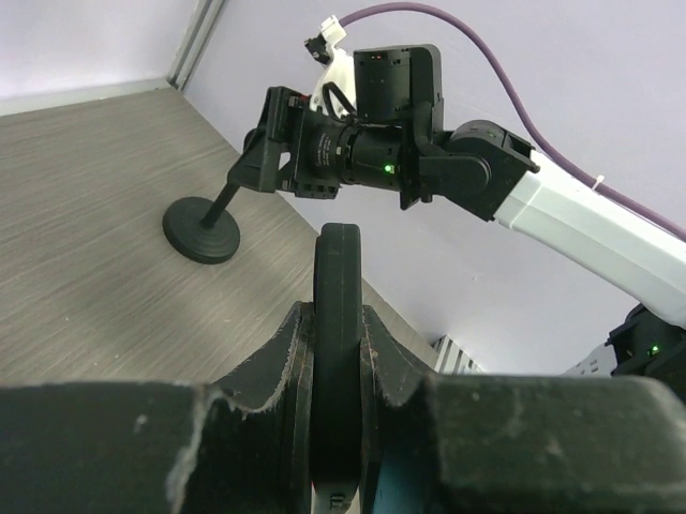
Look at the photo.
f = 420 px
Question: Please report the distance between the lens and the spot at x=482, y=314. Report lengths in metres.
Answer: ~0.787 metres.

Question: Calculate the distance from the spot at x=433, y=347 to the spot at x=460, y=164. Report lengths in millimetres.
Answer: ~593 millimetres.

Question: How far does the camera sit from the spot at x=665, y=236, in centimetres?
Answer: ~32.1 centimetres.

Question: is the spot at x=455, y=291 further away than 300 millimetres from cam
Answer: Yes.

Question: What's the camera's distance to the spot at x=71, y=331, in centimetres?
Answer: ~43.3 centimetres.

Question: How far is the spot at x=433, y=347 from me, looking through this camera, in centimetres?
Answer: ~85.1 centimetres.

